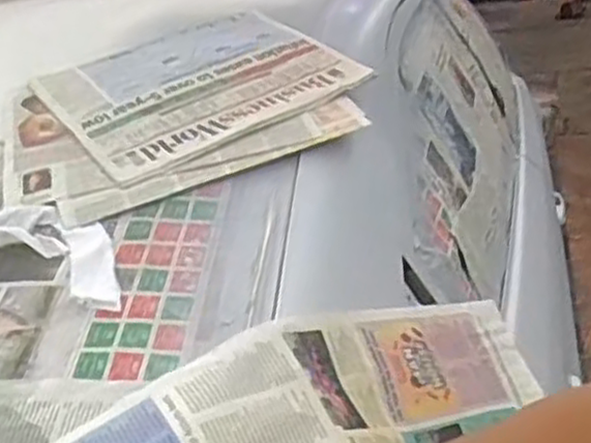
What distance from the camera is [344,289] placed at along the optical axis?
736 millimetres

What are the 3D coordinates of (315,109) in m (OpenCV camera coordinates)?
(0.021, -0.120, 0.830)

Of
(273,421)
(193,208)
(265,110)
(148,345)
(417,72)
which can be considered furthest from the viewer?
(417,72)

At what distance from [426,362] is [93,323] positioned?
287mm

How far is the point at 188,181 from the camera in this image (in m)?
0.746

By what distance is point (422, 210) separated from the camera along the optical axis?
87.7cm

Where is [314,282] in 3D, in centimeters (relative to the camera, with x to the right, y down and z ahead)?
(1.7, 5.5, 70.9)

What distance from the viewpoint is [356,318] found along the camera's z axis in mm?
672

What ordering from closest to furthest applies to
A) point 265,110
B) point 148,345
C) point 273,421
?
1. point 273,421
2. point 148,345
3. point 265,110

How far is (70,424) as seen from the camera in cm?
57.6

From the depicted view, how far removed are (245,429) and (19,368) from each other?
0.193m

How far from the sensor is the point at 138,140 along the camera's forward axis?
812 millimetres

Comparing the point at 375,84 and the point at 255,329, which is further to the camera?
the point at 375,84

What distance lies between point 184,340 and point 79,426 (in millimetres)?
100

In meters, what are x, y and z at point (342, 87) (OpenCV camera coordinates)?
(0.051, -0.147, 0.852)

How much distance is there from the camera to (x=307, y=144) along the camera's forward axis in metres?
0.779

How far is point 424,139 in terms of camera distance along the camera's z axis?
100.1 centimetres

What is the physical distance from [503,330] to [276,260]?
245 millimetres

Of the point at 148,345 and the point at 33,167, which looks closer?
the point at 148,345

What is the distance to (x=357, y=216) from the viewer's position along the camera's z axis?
0.779 meters

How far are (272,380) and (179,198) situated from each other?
0.223 m

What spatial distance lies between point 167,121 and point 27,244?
20.3 cm

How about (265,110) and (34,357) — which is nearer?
(34,357)
